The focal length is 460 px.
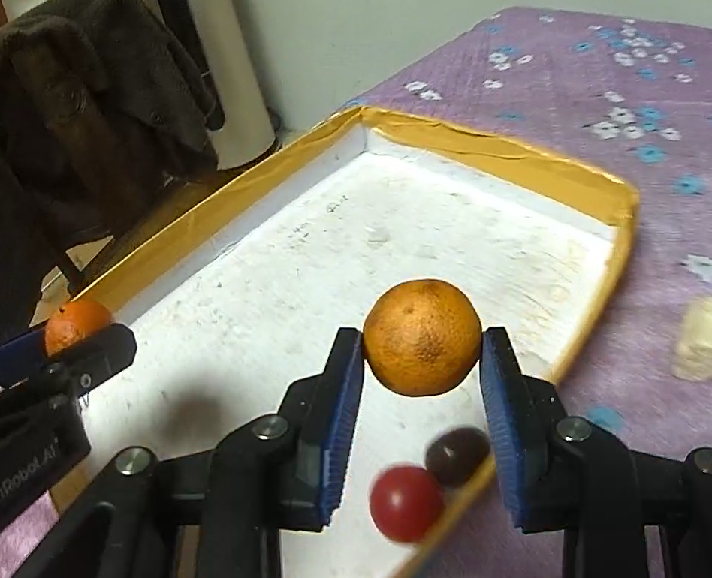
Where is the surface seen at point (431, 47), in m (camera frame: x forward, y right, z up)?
(1.371, 0.237, 0.799)

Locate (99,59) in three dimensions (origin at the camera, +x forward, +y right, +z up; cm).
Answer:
(72.6, -52.3, 42.1)

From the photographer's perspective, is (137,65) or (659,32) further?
(137,65)

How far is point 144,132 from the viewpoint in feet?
2.965

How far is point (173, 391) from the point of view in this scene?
235mm

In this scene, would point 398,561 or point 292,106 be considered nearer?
point 398,561

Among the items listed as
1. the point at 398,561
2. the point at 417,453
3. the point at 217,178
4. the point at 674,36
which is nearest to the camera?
the point at 398,561

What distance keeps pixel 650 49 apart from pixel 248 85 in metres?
1.686

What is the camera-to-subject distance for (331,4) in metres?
1.463

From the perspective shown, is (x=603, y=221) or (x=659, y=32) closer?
(x=603, y=221)

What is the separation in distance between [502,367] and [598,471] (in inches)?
1.38

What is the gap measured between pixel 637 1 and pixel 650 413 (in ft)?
4.008

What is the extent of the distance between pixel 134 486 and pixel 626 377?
198 mm

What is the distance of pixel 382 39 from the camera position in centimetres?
145.4

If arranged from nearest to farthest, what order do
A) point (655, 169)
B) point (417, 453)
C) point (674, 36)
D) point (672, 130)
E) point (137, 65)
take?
point (417, 453) < point (655, 169) < point (672, 130) < point (674, 36) < point (137, 65)

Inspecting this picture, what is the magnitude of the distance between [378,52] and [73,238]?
1216 mm

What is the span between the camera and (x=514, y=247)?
0.834ft

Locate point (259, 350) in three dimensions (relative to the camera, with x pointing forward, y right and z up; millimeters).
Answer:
(243, -52, -33)

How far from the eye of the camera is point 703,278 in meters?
0.201

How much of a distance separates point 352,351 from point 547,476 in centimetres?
5.3

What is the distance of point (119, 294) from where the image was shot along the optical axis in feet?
0.849

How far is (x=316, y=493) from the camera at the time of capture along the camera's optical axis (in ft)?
0.224

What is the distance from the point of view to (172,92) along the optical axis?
0.875 metres
